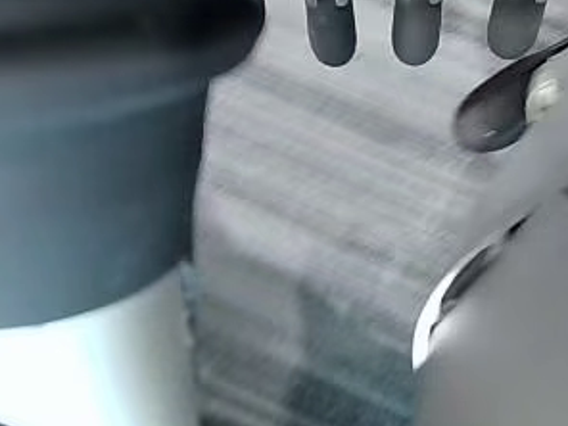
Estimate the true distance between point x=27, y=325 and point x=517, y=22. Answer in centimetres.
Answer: 12.7 centimetres.
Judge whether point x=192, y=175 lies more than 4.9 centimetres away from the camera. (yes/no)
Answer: Yes.
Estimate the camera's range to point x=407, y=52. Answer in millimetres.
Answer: 166 millimetres.
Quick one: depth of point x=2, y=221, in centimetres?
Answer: 6.4 centimetres.
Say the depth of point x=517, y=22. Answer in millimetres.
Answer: 140 millimetres.
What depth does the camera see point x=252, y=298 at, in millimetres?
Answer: 645 millimetres.
